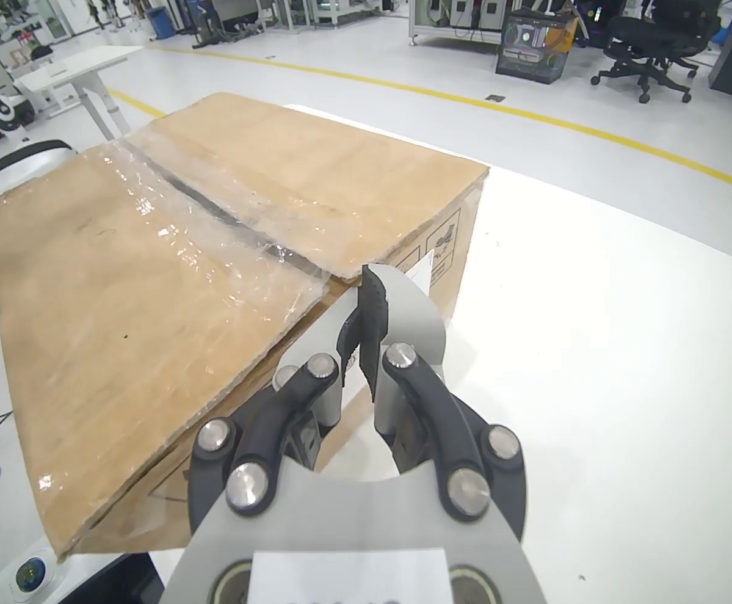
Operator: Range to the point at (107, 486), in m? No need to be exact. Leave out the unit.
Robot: 0.09
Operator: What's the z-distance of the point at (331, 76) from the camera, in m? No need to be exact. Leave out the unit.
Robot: 2.57
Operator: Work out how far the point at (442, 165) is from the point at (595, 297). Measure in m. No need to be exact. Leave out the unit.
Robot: 0.24
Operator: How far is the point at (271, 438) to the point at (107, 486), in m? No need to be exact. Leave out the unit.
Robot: 0.07
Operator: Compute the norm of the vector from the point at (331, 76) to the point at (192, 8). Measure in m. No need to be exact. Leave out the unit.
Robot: 3.31
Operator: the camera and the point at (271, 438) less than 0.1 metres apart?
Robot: yes
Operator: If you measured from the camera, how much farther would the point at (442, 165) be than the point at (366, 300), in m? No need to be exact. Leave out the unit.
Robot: 0.06
